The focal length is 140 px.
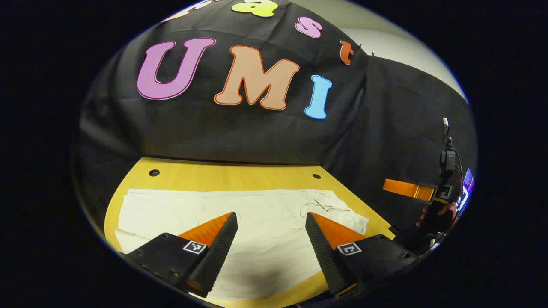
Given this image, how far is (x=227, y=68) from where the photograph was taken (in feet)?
1.15

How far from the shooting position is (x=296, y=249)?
295 millimetres

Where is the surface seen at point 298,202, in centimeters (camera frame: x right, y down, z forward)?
(9.6, 20.8, 49.8)

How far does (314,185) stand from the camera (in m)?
0.65

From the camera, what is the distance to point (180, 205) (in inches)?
13.02

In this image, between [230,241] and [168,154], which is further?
[168,154]

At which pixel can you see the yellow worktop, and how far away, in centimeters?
[205, 175], 53.0 centimeters

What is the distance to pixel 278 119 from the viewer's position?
55.2 cm

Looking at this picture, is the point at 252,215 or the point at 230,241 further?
the point at 252,215

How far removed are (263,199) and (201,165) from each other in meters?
0.35

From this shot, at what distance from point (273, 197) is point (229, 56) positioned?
603mm

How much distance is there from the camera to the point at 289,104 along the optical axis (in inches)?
20.60

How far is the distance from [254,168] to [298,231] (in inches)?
15.84

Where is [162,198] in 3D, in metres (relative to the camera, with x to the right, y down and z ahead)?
(-0.370, 0.160, 0.324)

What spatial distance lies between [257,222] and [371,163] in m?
0.64

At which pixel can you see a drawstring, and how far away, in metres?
[325, 207], 0.502 metres

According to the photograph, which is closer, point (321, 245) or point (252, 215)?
point (321, 245)

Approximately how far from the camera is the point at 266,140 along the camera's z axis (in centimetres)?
59.8

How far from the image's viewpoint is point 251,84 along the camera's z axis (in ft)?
1.38
